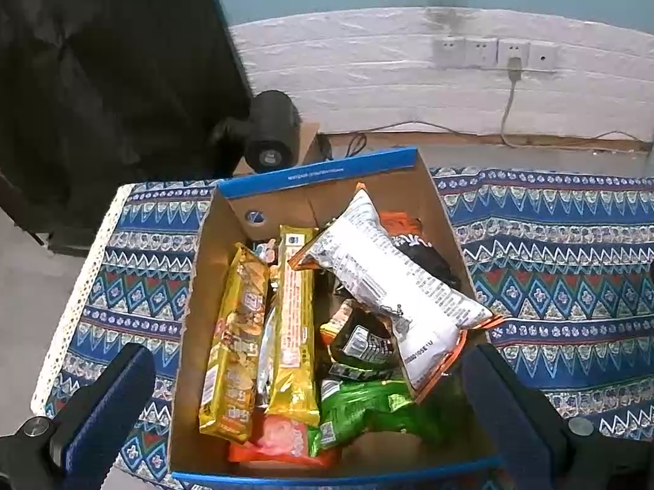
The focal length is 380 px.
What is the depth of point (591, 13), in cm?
60.6
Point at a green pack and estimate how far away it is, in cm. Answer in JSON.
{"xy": [372, 407], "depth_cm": 26.6}
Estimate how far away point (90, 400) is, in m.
0.075
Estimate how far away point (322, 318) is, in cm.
36.9
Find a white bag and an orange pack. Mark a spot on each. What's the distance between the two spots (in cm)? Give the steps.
White bag: at (390, 278), depth ≈ 23.5 cm
Orange pack: at (279, 444), depth ≈ 28.1 cm
Offset across the image ≈ 16.5 cm
Depth offset = 28.1 − 23.5 = 4.6 cm
Distance = √(offset across the image² + depth offset²) = √(16.5² + 4.6²) = 17.1 cm
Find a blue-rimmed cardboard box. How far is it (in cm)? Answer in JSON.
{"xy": [199, 302], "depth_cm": 32.2}
